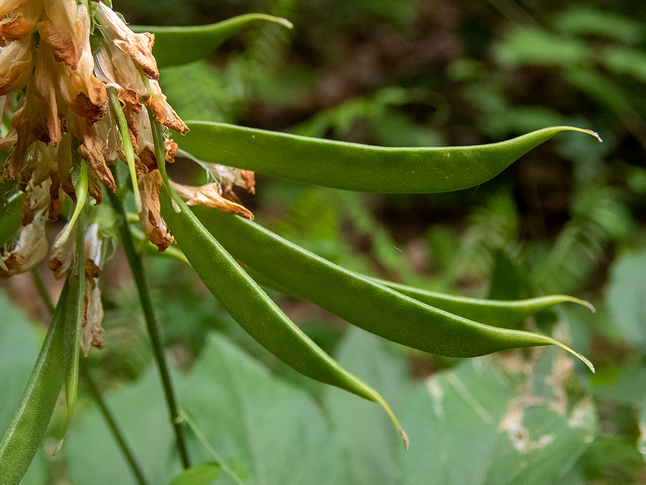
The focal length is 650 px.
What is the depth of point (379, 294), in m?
0.086
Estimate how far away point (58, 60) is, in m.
0.083
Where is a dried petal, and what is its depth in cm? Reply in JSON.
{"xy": [83, 79], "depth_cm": 8.3}
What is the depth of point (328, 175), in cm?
9.3
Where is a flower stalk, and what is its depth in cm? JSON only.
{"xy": [152, 324], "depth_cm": 10.8}
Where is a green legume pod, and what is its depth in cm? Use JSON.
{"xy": [357, 160], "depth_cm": 9.2}
